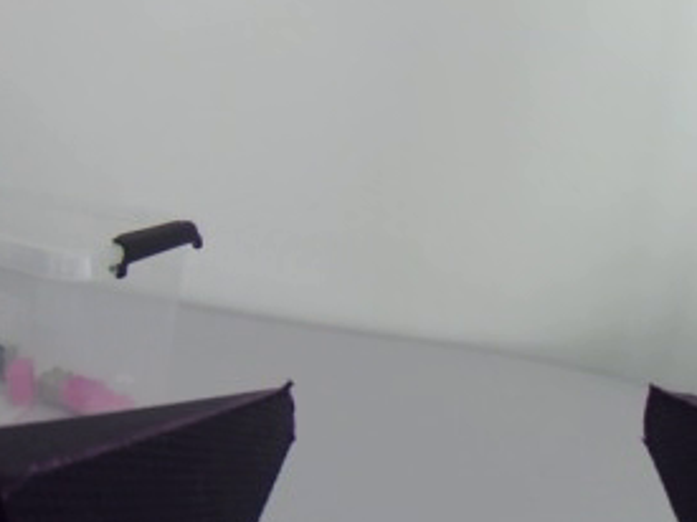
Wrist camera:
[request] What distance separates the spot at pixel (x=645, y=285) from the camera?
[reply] About 782 millimeters
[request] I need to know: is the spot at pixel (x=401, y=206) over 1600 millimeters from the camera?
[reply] No
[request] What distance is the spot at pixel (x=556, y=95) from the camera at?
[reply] About 737 millimeters
